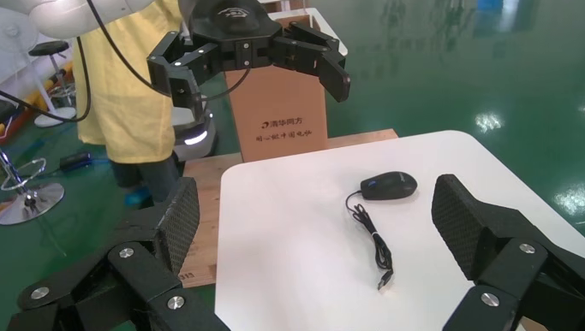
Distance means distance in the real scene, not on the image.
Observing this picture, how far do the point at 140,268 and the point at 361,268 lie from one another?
53.8 cm

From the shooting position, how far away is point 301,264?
602 millimetres

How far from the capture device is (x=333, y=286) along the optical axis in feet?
1.86

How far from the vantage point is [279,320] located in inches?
20.62

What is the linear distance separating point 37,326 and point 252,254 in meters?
0.56

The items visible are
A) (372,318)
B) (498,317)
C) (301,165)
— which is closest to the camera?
(498,317)

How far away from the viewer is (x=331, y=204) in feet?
2.34

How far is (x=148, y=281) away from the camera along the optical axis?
8.7cm

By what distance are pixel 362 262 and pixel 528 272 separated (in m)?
0.53

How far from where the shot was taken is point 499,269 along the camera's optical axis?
0.09 metres

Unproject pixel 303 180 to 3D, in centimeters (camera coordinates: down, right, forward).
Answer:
(3.0, 2.3, 77.9)

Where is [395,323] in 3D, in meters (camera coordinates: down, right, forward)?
(0.219, 0.142, 0.511)

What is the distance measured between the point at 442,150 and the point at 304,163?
12.46 inches

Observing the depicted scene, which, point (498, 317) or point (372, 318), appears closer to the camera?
point (498, 317)

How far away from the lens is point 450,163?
80.9 centimetres

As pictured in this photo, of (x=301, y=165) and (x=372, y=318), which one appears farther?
(x=301, y=165)

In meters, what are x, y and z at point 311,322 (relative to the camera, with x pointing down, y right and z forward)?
(0.219, 0.026, 0.520)

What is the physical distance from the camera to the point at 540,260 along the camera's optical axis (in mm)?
92

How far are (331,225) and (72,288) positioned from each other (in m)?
0.60

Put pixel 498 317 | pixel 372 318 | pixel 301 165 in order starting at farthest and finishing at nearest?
pixel 301 165 > pixel 372 318 > pixel 498 317

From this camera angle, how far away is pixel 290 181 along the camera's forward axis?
777mm

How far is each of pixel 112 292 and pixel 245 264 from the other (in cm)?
52.8
